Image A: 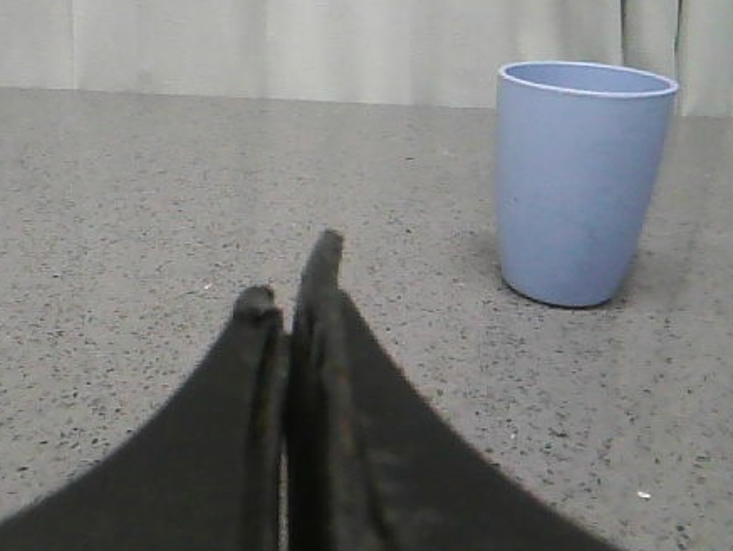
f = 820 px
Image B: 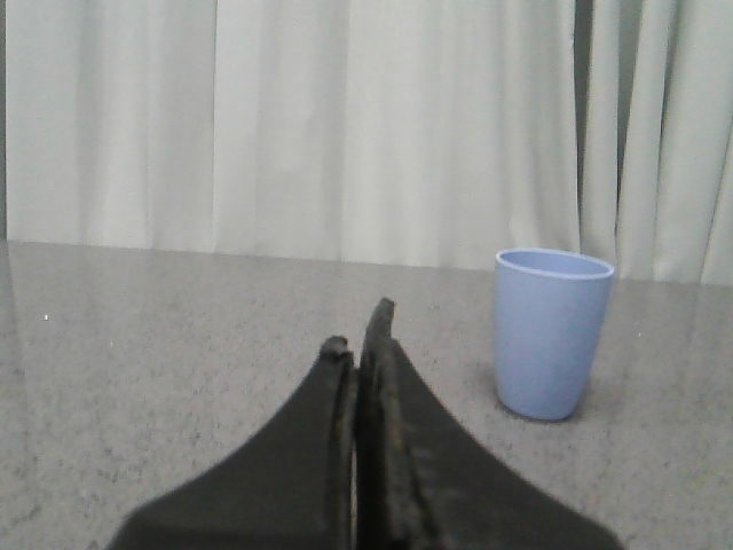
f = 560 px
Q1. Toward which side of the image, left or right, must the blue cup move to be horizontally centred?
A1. Left

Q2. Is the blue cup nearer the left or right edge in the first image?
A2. Right

